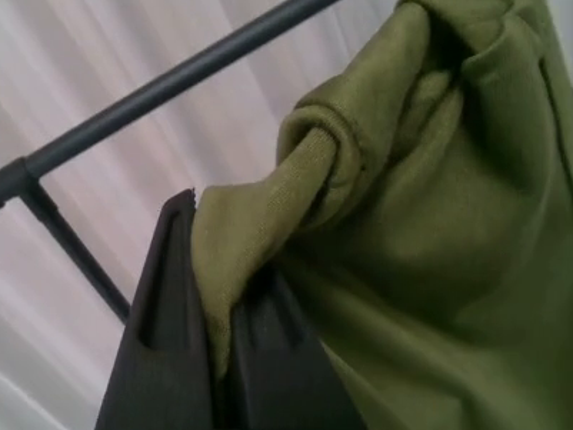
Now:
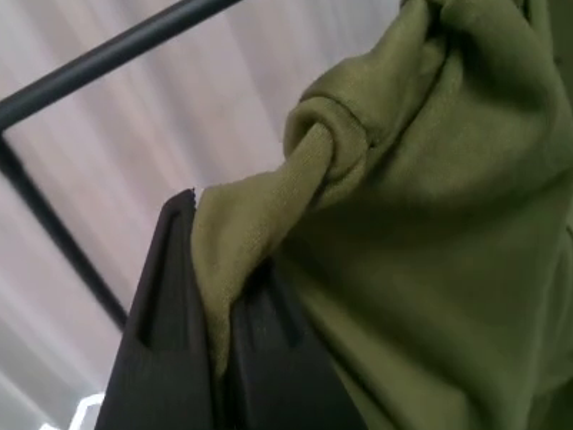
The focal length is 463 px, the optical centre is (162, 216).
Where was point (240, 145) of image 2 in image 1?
[257, 165]
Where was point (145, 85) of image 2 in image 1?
[161, 112]
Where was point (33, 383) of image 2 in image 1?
[61, 405]
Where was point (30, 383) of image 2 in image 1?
[58, 405]
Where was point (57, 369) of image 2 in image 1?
[85, 390]
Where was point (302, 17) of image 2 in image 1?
[312, 40]
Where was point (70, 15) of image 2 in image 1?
[88, 50]
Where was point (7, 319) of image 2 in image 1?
[35, 343]
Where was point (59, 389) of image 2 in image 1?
[87, 410]
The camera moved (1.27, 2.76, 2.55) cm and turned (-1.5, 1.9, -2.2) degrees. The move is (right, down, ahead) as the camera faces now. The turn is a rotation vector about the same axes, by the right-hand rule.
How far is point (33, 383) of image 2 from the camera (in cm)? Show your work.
Match in image 1: (61, 405)
Lens distortion: small
With the camera's turn undone = (61, 405) rotated by (1.5, -1.9, 2.2) degrees = (39, 388)
Disparity in x = 39 − 33 = 6 px, too small to triangulate
Estimated depth ≈ 146.1 cm
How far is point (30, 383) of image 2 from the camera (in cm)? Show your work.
Match in image 1: (58, 405)
Lens distortion: small
With the camera's turn undone = (58, 405) rotated by (1.5, -1.9, 2.2) degrees = (36, 388)
Disparity in x = 36 − 30 = 6 px, too small to triangulate
Estimated depth ≈ 145.7 cm
